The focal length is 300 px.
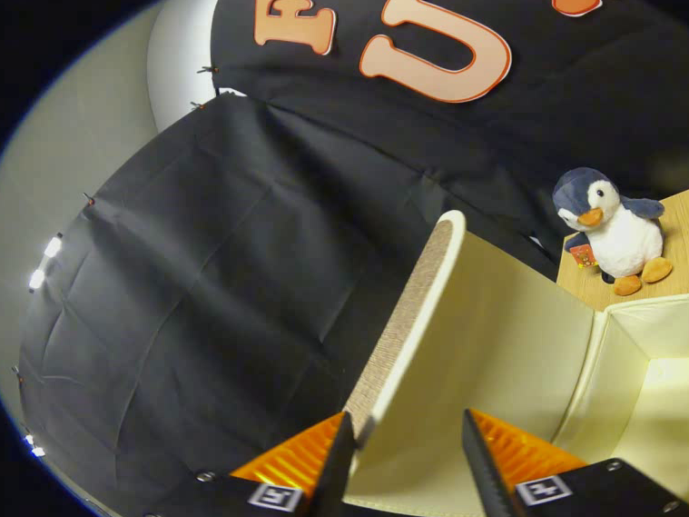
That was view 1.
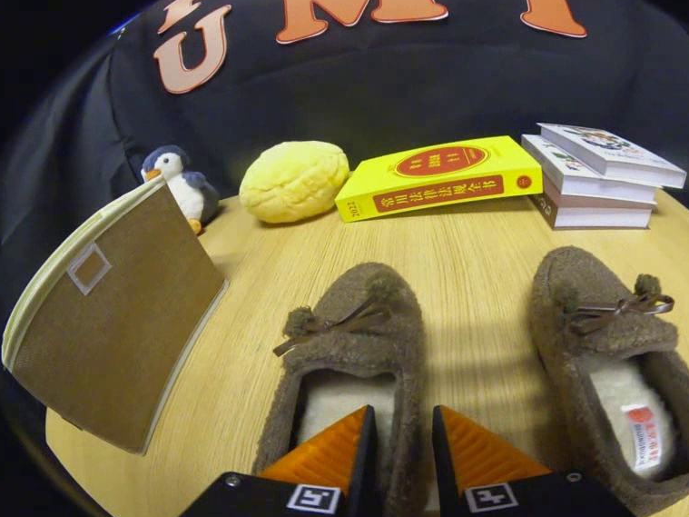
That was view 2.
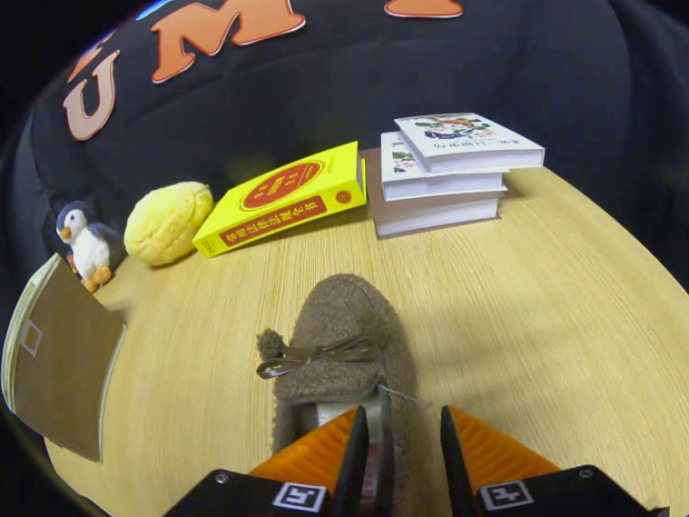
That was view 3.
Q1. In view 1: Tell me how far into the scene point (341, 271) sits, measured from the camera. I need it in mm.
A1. It's roughly 751 mm from the lens.

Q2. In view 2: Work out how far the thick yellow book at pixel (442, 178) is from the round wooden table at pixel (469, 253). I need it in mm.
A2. I get 117 mm.

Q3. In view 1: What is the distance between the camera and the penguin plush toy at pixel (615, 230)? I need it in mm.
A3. Depth: 280 mm.

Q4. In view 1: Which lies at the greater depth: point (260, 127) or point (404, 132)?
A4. Probably point (260, 127).

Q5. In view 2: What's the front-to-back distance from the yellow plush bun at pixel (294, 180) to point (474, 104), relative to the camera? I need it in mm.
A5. Looks like 100 mm.

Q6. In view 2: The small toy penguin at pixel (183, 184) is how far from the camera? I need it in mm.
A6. Depth: 504 mm.

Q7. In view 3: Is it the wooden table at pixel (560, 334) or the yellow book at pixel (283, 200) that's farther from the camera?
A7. The more distant is the yellow book.

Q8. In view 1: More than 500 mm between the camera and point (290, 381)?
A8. Yes.

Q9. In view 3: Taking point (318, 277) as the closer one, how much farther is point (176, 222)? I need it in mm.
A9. Roughly 85 mm.

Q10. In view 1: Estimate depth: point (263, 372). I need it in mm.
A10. 629 mm or so.

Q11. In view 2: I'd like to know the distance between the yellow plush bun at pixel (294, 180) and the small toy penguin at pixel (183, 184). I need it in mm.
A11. My estimate is 279 mm.

